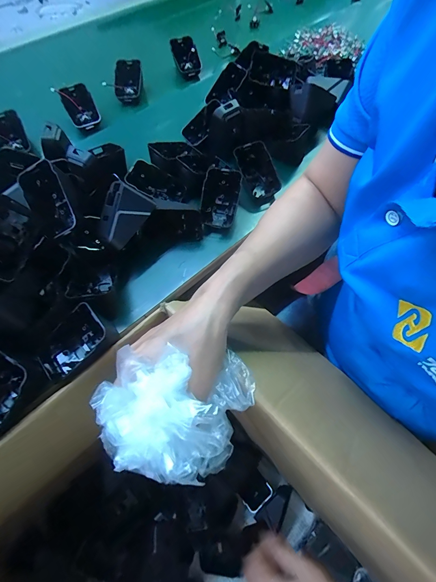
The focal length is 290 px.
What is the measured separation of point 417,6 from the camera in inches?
7.04

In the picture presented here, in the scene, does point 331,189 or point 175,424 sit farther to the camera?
point 331,189

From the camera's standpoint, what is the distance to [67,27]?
0.688 metres

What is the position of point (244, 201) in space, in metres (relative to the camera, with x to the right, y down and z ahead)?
(0.032, -0.110, 0.364)

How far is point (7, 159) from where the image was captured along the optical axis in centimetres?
32.0

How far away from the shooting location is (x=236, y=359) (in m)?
0.254

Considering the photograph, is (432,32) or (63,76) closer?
(432,32)

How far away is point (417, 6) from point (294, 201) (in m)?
0.157

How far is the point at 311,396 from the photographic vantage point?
0.952 ft

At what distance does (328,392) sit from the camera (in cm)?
31.4

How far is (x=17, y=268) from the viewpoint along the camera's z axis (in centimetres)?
27.8

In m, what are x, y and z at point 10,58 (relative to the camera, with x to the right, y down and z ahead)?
(-0.427, -0.478, 0.604)

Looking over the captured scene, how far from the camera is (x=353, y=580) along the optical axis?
384 mm

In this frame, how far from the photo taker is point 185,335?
9.07 inches

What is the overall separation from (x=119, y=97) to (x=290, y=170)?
12.50 inches

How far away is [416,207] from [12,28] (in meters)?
0.967

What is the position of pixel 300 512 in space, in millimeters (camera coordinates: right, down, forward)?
(126, 338, 449)

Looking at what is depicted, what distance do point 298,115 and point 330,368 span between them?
0.342m

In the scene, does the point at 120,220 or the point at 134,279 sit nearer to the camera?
the point at 120,220

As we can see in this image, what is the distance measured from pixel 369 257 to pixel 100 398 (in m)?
0.220

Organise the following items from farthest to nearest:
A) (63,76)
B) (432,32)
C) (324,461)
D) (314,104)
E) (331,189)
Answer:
(63,76)
(314,104)
(331,189)
(324,461)
(432,32)

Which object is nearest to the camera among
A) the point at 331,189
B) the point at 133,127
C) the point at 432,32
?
the point at 432,32

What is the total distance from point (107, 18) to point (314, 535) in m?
1.189
